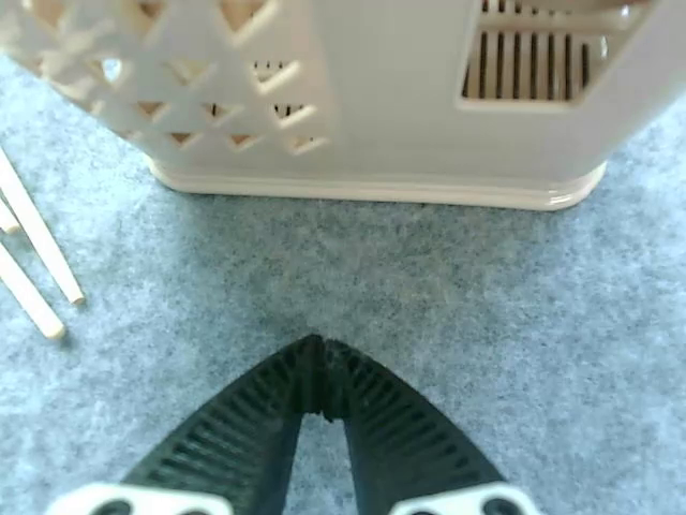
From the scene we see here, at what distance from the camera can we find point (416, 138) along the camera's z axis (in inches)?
4.32

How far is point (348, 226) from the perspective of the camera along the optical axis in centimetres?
15.0

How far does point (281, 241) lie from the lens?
0.494ft

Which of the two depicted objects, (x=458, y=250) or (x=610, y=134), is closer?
(x=610, y=134)

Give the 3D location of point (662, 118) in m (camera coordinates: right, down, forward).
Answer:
(0.093, -0.042, 0.147)

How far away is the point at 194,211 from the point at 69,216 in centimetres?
4.2

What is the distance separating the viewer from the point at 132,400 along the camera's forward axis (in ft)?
0.47

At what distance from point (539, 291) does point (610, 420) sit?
3.9 cm

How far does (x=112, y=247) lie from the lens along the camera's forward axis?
0.15 m

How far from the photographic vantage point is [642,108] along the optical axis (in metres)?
0.09

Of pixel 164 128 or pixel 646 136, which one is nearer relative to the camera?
pixel 164 128

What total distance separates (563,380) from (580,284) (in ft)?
0.09

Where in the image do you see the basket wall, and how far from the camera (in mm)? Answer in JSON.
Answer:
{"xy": [376, 106], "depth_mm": 97}

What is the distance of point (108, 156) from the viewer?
16.2cm

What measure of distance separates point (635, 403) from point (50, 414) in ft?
0.55

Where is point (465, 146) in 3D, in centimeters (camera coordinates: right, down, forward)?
(2.5, -2.6, 11.2)

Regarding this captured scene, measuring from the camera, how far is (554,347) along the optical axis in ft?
0.45
